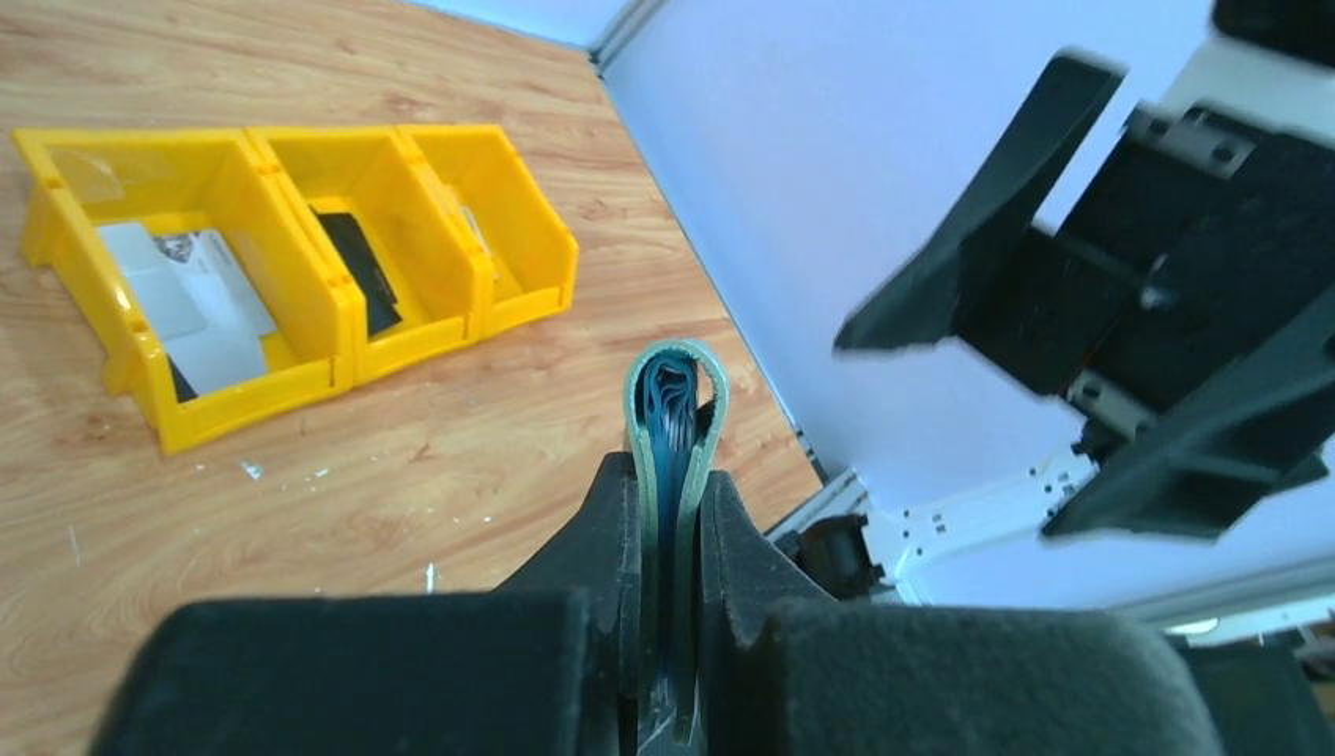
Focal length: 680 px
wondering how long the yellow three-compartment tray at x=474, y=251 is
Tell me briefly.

Maybe 36.0 centimetres.

